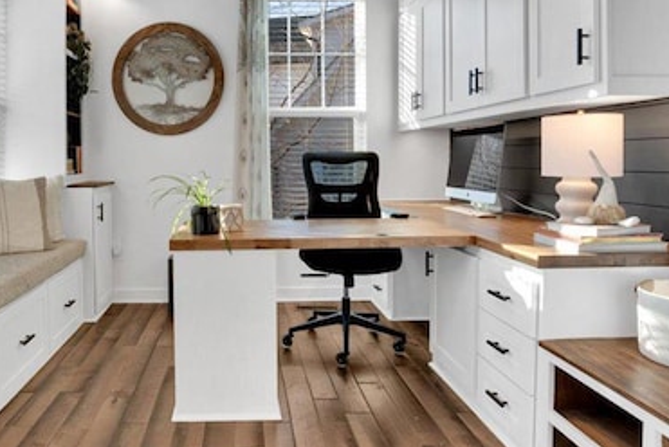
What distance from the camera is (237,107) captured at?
4038 mm

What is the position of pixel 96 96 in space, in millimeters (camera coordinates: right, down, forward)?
(-1843, -982, 3982)

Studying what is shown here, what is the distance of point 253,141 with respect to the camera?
4053 mm

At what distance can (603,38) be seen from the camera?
1.98 meters

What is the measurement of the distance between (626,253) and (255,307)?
135cm

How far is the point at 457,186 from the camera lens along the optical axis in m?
3.53

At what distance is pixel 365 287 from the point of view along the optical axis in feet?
14.4

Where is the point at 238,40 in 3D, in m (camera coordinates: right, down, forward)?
(-0.73, -1.39, 4.01)

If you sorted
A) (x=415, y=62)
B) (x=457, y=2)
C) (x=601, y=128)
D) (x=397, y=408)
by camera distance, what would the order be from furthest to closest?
(x=415, y=62)
(x=457, y=2)
(x=397, y=408)
(x=601, y=128)

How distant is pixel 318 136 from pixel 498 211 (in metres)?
1.61

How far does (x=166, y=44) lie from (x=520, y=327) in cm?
318

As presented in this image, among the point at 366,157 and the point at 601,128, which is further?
the point at 366,157

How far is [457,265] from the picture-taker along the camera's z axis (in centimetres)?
274

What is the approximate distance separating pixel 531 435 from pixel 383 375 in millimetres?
935

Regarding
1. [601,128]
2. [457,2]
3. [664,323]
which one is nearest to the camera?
[664,323]

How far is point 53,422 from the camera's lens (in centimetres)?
227

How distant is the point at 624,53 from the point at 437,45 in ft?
5.25

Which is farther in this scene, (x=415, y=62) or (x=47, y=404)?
(x=415, y=62)

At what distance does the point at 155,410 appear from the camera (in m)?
2.43

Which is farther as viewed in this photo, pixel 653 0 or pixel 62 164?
pixel 62 164

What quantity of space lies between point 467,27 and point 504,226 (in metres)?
1.09

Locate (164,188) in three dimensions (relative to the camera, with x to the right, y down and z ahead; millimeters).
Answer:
(-1334, -276, 4174)

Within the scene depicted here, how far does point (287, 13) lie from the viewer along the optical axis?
4.19m
